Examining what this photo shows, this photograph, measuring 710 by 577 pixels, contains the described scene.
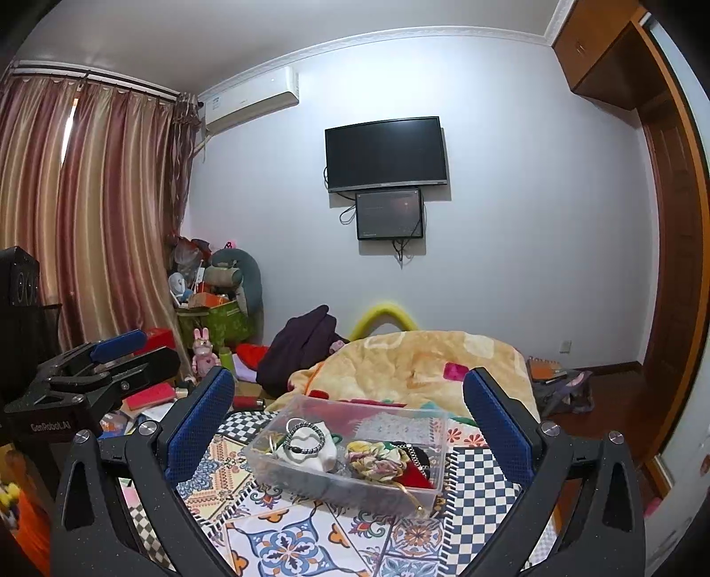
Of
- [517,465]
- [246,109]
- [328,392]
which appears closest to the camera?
[517,465]

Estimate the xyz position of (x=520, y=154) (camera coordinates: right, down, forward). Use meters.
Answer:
(1.067, -0.861, 1.278)

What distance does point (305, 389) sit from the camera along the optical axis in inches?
32.86

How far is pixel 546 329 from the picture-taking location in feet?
4.729

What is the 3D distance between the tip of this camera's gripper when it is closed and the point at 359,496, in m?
0.248

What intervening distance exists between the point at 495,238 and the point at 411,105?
38.93 inches

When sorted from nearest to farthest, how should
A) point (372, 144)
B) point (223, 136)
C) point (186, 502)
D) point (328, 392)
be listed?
point (186, 502), point (328, 392), point (372, 144), point (223, 136)

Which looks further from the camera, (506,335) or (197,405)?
(506,335)

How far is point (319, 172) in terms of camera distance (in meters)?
1.687

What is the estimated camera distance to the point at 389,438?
16.09 inches

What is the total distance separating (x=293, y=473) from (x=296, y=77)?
2.241 m

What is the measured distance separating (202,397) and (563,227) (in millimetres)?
1901

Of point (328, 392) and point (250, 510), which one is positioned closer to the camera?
point (250, 510)

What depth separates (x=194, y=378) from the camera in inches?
44.90

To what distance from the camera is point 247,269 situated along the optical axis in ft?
6.103

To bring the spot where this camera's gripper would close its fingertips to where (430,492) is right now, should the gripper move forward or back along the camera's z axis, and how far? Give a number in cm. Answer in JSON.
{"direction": "forward", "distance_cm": 10.1}

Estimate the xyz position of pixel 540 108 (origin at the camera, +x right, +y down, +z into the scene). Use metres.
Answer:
(1.275, -1.226, 1.139)

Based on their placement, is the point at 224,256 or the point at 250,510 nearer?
the point at 250,510

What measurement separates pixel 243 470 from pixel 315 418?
16.0cm

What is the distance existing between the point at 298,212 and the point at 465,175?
110.9 centimetres

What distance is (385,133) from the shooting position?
4.742ft

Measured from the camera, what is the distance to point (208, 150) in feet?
6.286

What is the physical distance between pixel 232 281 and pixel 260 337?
1.720ft

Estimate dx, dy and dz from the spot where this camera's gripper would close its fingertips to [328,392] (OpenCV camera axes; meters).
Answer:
(-0.059, 0.264, 0.681)

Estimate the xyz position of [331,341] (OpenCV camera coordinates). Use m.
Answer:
(-0.065, 0.196, 1.138)

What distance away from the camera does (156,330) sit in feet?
3.689

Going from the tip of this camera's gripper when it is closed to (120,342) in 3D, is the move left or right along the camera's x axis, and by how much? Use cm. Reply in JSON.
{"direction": "left", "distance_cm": 19.7}
